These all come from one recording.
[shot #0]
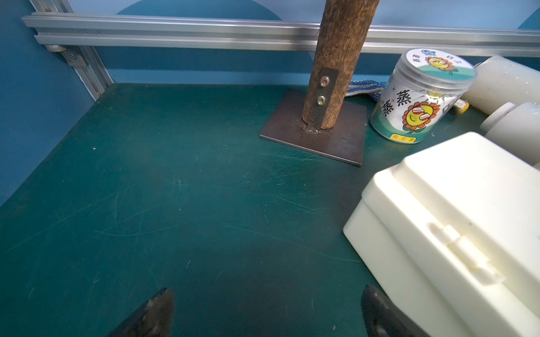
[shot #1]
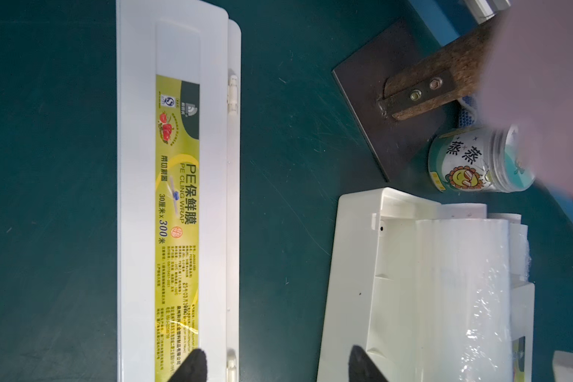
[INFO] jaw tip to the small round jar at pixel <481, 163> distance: 31.6 centimeters
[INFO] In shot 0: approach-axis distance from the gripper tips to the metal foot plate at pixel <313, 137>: 19.6 centimeters
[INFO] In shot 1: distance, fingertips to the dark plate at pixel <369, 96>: 28.3 centimeters
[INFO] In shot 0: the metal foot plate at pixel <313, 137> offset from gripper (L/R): right: 6.5 centimeters
